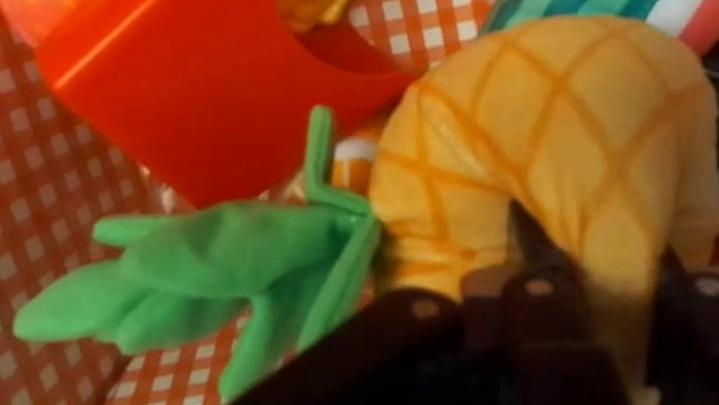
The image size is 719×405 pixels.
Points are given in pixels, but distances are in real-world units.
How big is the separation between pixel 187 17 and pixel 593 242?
9.9 cm

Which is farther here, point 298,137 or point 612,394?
point 298,137

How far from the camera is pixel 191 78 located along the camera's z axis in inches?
7.36

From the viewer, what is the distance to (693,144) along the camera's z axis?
0.15 metres

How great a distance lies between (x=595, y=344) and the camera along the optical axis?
0.343 feet

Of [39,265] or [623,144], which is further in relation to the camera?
[39,265]

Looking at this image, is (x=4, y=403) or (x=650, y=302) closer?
(x=650, y=302)

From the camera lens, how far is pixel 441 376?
0.392 ft

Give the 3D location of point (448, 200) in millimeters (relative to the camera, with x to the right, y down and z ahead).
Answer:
(18, 0, 159)

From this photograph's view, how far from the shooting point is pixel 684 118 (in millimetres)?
148

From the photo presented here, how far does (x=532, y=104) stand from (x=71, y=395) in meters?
0.15

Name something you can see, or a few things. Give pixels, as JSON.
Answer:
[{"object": "green leaves", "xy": [209, 274]}]

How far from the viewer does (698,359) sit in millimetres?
111

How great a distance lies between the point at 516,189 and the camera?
0.15m

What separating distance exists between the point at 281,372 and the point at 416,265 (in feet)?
0.19

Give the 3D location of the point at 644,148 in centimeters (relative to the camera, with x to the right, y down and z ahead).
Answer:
(5.1, -1.0, 14.1)

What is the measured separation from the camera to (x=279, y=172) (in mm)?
217
